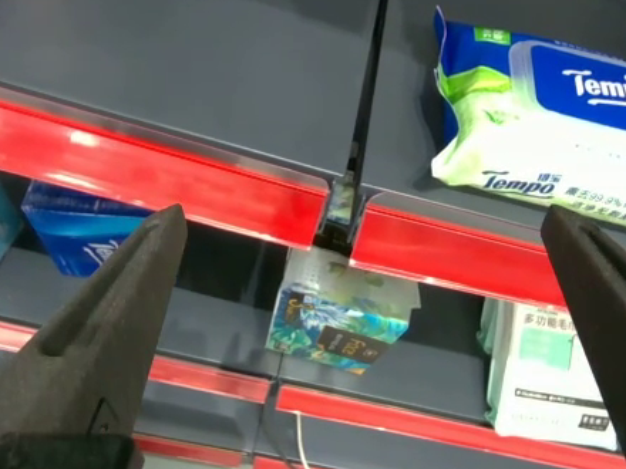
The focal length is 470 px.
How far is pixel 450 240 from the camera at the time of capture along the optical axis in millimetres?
275

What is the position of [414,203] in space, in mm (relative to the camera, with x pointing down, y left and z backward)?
(-18, -59, -268)

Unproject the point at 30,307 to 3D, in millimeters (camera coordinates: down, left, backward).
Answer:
(97, 372, -619)

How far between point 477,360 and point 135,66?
0.601m

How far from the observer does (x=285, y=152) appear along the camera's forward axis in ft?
0.848

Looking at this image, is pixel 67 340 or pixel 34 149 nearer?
pixel 67 340

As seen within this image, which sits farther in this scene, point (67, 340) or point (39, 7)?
point (39, 7)

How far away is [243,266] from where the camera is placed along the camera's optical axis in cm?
69.2

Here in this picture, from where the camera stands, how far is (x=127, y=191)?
263mm

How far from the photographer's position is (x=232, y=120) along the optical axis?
26.3 centimetres

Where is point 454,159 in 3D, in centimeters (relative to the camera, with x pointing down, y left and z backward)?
(-4.0, -7.7, -24.9)

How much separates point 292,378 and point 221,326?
122mm

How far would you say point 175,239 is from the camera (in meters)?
0.114

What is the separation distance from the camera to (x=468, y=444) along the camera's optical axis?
63.3cm

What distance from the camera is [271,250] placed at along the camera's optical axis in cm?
71.1

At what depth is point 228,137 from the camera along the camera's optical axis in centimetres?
25.6

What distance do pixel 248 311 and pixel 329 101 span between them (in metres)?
0.431

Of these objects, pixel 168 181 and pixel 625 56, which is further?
pixel 625 56

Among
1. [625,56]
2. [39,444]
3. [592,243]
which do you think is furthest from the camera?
[625,56]

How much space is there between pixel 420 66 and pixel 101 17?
0.211 meters

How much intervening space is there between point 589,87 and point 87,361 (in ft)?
0.965

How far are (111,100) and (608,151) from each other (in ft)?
0.888

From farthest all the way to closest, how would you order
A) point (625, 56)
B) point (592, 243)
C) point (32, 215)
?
1. point (32, 215)
2. point (625, 56)
3. point (592, 243)
